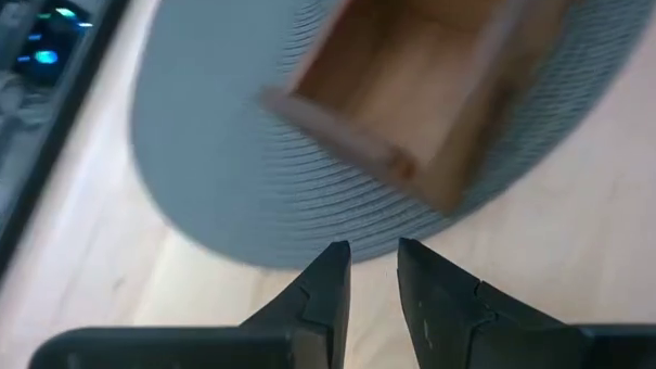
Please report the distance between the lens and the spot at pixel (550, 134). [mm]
138 millimetres.
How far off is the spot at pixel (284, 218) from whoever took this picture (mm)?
192 millimetres.
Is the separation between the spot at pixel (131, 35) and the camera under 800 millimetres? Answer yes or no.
Yes.
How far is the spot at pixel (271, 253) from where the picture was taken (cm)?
19.0 centimetres.
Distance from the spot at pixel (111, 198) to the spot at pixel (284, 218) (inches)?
6.9 inches.
